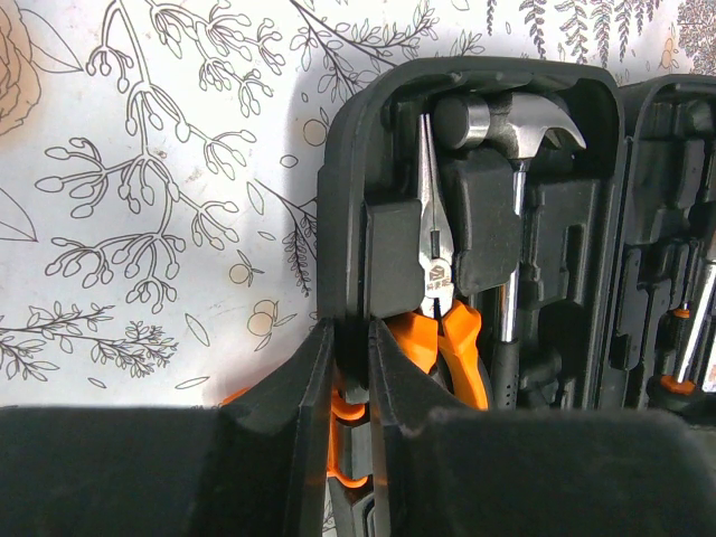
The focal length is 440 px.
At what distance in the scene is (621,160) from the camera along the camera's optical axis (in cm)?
19.3

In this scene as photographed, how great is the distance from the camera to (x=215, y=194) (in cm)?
13.5

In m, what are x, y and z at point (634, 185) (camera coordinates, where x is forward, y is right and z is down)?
(0.236, 0.151, -0.049)

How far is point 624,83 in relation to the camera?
238 millimetres

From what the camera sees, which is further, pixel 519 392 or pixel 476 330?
pixel 519 392

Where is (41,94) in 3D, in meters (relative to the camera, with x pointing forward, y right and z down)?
(0.107, -0.080, -0.045)

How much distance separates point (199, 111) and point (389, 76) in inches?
2.23

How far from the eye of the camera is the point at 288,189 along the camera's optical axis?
0.148 m

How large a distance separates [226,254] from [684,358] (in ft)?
1.015

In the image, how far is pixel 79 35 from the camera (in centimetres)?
10.9

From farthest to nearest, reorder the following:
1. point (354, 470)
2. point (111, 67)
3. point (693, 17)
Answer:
point (693, 17) > point (354, 470) > point (111, 67)

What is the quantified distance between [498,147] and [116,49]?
0.422 ft

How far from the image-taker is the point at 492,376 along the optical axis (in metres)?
0.204

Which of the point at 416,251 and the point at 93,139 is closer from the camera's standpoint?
the point at 93,139

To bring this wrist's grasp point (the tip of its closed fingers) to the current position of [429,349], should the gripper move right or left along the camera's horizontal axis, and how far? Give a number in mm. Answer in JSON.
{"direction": "right", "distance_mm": 29}

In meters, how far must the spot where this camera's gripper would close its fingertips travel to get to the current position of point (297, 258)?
0.031

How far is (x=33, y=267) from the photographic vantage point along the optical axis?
114 millimetres

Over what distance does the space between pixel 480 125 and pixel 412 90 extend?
3.0cm

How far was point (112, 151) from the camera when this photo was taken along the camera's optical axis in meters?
0.118

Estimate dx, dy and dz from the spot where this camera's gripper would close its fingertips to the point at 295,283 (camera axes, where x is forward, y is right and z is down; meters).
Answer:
(0.008, -0.020, -0.015)

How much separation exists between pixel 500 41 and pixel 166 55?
13.6 centimetres

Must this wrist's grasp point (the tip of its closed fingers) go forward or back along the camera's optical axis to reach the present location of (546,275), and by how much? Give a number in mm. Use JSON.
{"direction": "forward", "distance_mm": 41}

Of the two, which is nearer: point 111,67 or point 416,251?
point 111,67

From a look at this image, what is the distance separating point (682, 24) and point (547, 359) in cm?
21.9

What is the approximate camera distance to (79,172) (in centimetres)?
11.5

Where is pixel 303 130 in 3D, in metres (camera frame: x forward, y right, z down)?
(0.146, -0.019, -0.049)

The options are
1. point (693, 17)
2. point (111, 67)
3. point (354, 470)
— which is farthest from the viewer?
point (693, 17)
